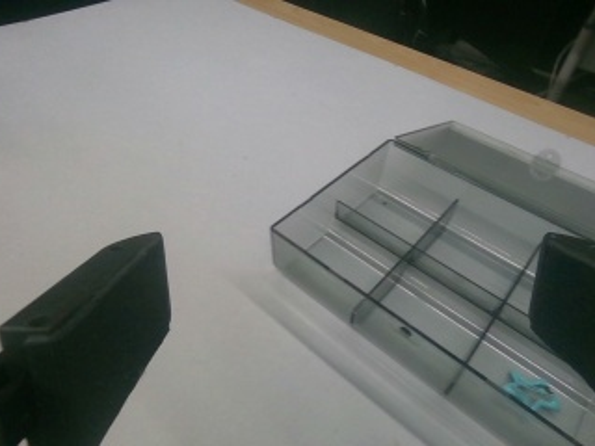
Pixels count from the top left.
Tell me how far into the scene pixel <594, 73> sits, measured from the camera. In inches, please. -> 59.3 in
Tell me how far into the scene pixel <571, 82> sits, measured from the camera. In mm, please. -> 1575 mm
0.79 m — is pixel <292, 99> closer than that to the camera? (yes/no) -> Yes
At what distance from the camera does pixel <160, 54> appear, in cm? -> 47.5 cm
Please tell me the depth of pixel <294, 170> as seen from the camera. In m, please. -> 0.335 m
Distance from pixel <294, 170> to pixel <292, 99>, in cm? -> 11.4 cm
